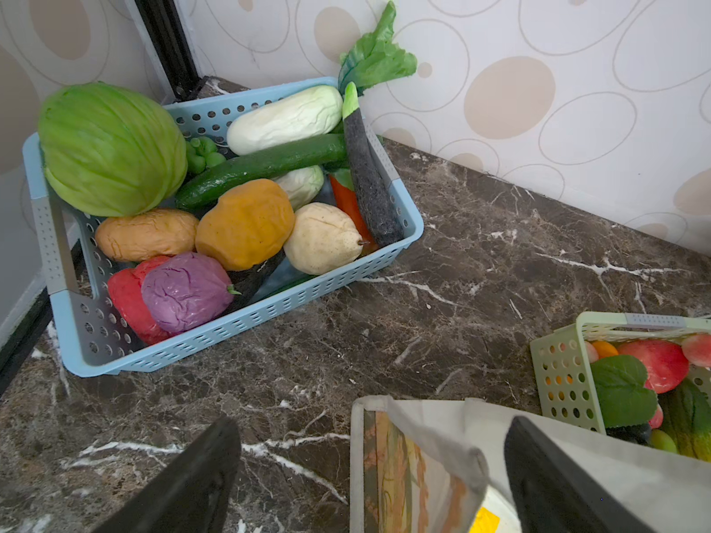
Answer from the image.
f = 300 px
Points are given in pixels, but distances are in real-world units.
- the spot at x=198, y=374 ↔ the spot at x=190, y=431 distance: 46 millimeters
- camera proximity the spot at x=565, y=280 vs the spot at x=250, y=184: the spot at x=250, y=184
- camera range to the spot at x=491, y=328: 358 millimeters
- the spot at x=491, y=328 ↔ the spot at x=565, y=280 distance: 144 millimeters
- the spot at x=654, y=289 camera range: 421 millimeters
